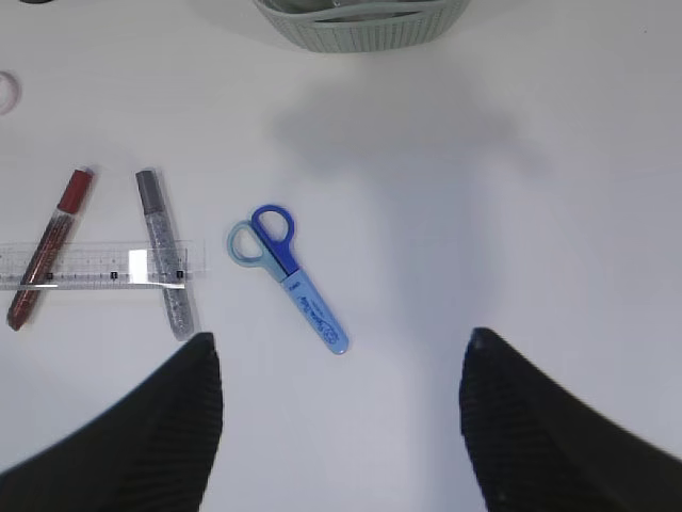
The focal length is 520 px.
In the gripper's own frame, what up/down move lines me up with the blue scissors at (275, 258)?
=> 4.1 in down.
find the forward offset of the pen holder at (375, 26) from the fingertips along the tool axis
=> Approx. 9.8 in.
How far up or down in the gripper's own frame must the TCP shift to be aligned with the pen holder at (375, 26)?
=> 2.2 in up.
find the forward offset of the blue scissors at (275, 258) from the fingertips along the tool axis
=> Approx. 9.7 in.
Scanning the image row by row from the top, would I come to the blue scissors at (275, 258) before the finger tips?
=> Yes.
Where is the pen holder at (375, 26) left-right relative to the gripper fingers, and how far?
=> 1.1 in right.
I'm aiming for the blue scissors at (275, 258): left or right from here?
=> Left.
